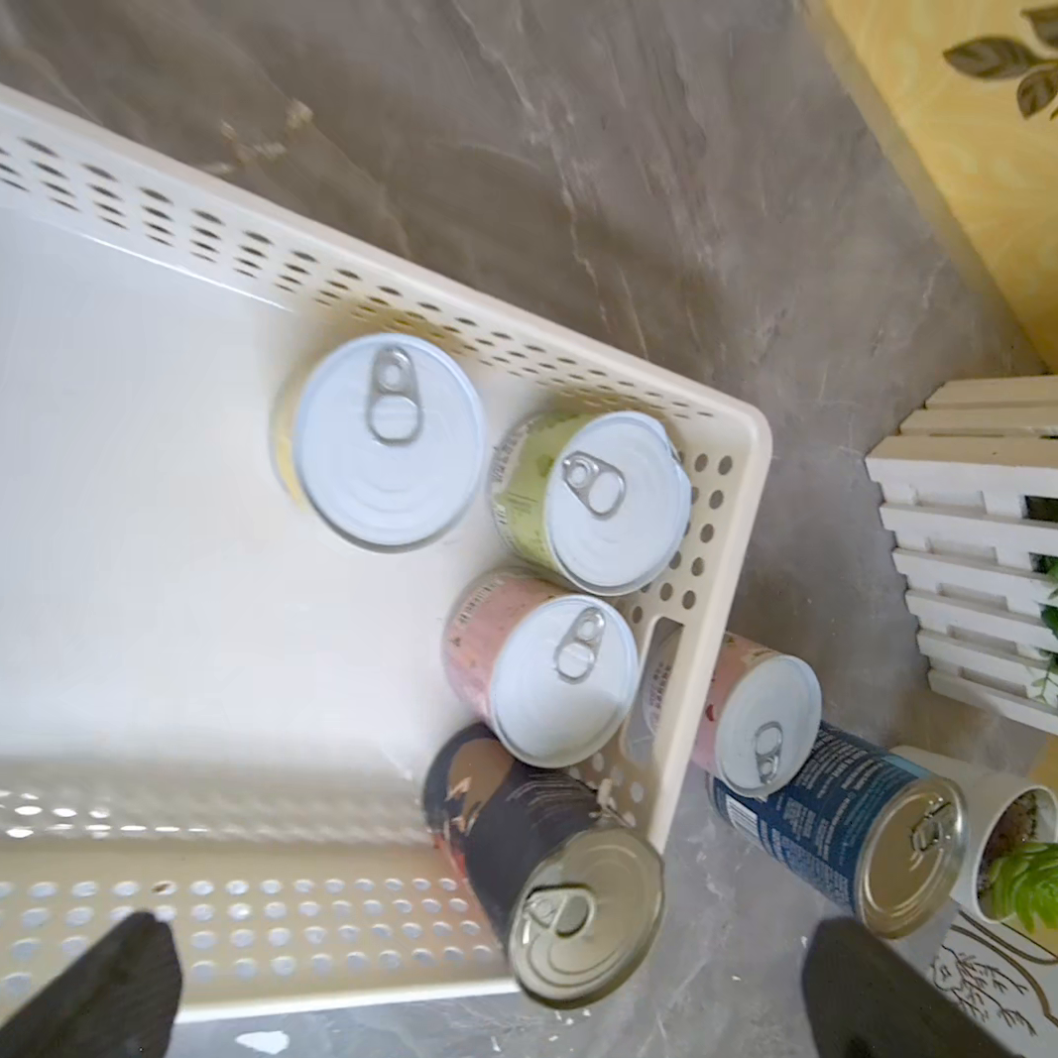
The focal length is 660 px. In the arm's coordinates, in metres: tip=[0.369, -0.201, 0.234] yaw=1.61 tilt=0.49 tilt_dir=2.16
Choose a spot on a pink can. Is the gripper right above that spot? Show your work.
Pink can: at (537, 646)
Spot straight below the gripper: (267, 592)
Offset right in the picture ~ 0.104 m
Offset up in the picture ~ -0.021 m
Picture right, in the arm's axes = (cos(yaw), sin(yaw)) = (cos(1.61), sin(1.61)) = (-0.039, 0.999)
Picture up, in the arm's axes = (-sin(yaw), cos(yaw)) = (-0.999, -0.039)
Move = offset right * picture right + offset up * picture up = 0.104 * (-0.039, 0.999) + (-0.021) * (-0.999, -0.039) = (0.017, 0.105) m
Goal = tip + move = (0.369, -0.201) + (0.017, 0.105) = (0.386, -0.096) m
Length of the move = sqrt(0.017**2 + 0.105**2) = 0.106 m
Lined up (within 0.02 m)? 0.106 >= 0.02, so no
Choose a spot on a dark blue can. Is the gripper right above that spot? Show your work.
Dark blue can: at (862, 824)
Spot straight below the gripper: (267, 592)
Offset right in the picture ~ 0.269 m
Offset up in the picture ~ -0.119 m
Picture right, in the arm's axes = (cos(yaw), sin(yaw)) = (cos(1.61), sin(1.61)) = (-0.039, 0.999)
Picture up, in the arm's axes = (-sin(yaw), cos(yaw)) = (-0.999, -0.039)
Move = offset right * picture right + offset up * picture up = 0.269 * (-0.039, 0.999) + (-0.119) * (-0.999, -0.039) = (0.108, 0.273) m
Goal = tip + move = (0.369, -0.201) + (0.108, 0.273) = (0.477, 0.072) m
Length of the move = sqrt(0.108**2 + 0.273**2) = 0.294 m
Lined up (within 0.02 m)? 0.294 >= 0.02, so no
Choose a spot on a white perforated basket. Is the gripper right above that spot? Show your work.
White perforated basket: at (29, 687)
Spot straight below the gripper: (267, 592)
Offset right in the picture ~ -0.094 m
Offset up in the picture ~ -0.027 m
Picture right, in the arm's axes = (cos(yaw), sin(yaw)) = (cos(1.61), sin(1.61)) = (-0.039, 0.999)
Picture up, in the arm's axes = (-sin(yaw), cos(yaw)) = (-0.999, -0.039)
Move = offset right * picture right + offset up * picture up = -0.094 * (-0.039, 0.999) + (-0.027) * (-0.999, -0.039) = (0.031, -0.093) m
Goal = tip + move = (0.369, -0.201) + (0.031, -0.093) = (0.400, -0.294) m
Length of the move = sqrt(0.031**2 + (-0.093)**2) = 0.098 m
Lined up (within 0.02 m)? 0.098 >= 0.02, so no
